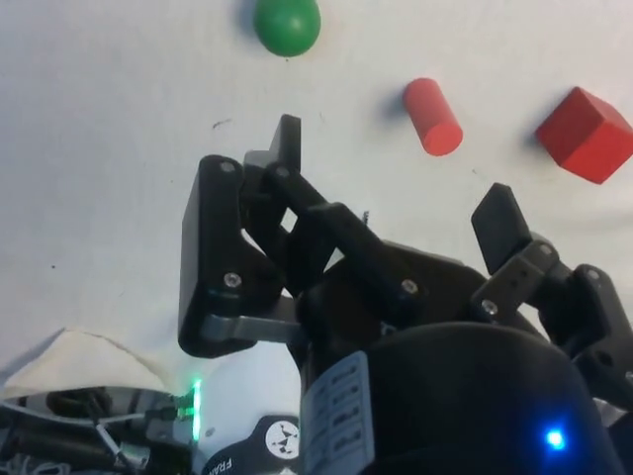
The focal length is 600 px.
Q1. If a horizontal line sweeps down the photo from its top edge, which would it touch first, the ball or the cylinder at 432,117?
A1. the ball

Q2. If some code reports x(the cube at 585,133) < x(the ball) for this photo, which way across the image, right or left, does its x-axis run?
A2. left

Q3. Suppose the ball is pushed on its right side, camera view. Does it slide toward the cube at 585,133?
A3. no

